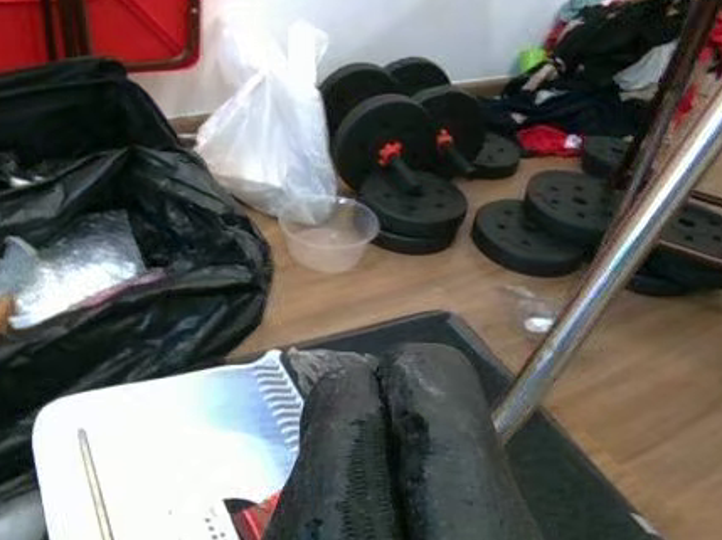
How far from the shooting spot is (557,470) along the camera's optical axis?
87.0 cm

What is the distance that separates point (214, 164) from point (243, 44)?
22.3 cm

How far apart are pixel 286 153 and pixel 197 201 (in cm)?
40.4

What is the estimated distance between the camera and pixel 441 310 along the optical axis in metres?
1.08

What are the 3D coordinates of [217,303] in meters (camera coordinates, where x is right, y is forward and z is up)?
(-0.156, 0.746, -0.037)

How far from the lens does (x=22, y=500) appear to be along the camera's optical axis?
65.3 centimetres

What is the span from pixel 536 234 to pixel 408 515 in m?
1.22

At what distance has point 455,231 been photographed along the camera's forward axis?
1.23 metres

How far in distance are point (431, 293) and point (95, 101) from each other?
1.904 feet

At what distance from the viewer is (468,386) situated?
86 millimetres

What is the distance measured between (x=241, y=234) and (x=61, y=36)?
52.1 cm

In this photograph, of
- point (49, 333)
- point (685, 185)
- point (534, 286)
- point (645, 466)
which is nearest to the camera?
point (685, 185)

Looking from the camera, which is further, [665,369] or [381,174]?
[381,174]

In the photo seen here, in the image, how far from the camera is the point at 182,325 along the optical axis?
0.74 metres

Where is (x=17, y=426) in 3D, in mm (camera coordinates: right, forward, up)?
(-325, 637, -149)

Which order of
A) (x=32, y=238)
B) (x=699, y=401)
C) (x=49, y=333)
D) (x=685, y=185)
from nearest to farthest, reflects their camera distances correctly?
(x=685, y=185)
(x=49, y=333)
(x=32, y=238)
(x=699, y=401)

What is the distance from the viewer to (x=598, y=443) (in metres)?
0.92

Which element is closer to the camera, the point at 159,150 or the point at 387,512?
the point at 387,512

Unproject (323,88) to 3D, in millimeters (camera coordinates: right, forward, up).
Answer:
(-72, 1342, 358)

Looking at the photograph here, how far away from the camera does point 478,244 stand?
4.053ft

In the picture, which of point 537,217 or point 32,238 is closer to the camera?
point 32,238

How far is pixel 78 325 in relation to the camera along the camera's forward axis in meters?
0.67

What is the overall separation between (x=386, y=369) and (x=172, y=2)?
3.949ft
